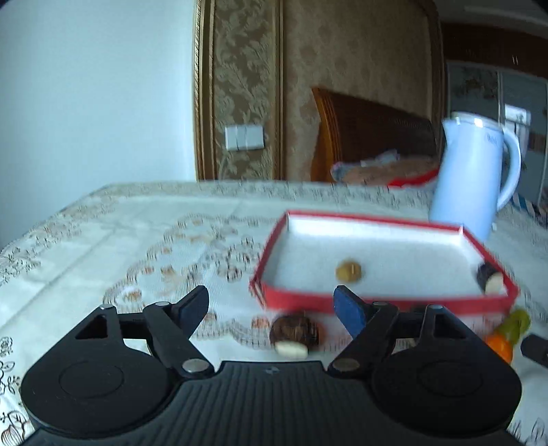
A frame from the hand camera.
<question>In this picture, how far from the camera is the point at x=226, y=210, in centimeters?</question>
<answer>50.2 centimeters</answer>
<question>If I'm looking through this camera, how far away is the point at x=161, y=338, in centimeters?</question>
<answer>7.1 centimeters</answer>
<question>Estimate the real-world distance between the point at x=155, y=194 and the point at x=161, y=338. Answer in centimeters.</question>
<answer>60.8 centimeters</answer>
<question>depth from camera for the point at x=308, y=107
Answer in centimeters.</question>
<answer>120.3 centimeters</answer>
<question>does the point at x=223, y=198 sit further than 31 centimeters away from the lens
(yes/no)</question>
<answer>yes</answer>
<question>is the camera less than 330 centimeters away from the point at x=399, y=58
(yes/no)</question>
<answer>yes</answer>
